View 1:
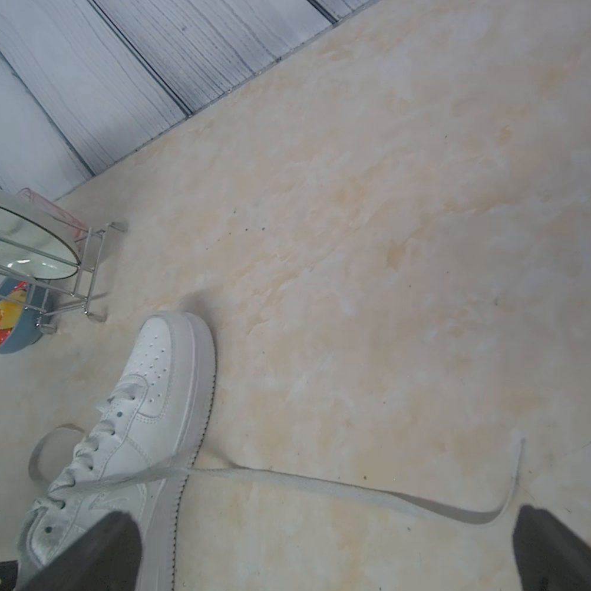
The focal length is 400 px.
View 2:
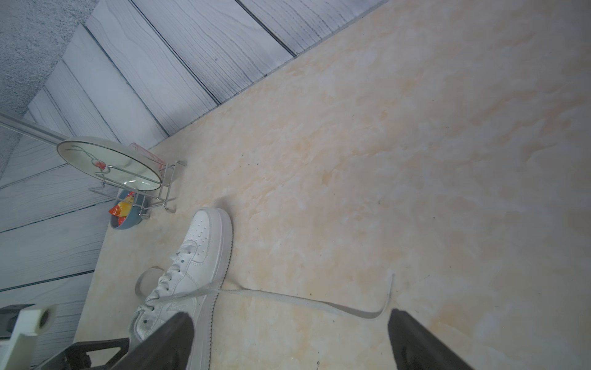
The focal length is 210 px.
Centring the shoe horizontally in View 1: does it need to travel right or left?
right
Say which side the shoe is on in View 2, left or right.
left
